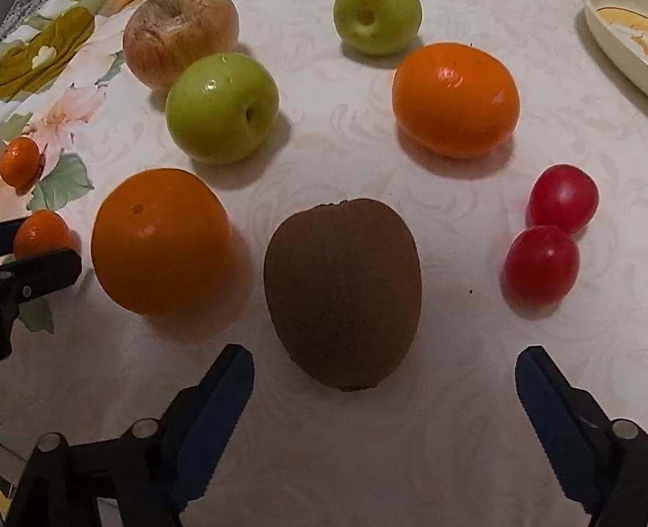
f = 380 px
Looking through the camera, pixel (531, 253) is about 11.7 cm away.
Pixel (109, 236) and pixel (531, 253) sit about 15.0 cm from each other.
Of pixel (427, 70) and pixel (337, 349), the more remote from the camera is pixel (427, 70).
A string stretched from pixel (337, 349) to pixel (211, 267) would measure 5.5 cm.
Pixel (392, 137) lies at a distance from pixel (395, 264) of about 9.0 cm.
Pixel (109, 236) lies at roughly 11.9 cm from the camera.
Looking at pixel (211, 267) and pixel (395, 264), the one further back is pixel (211, 267).
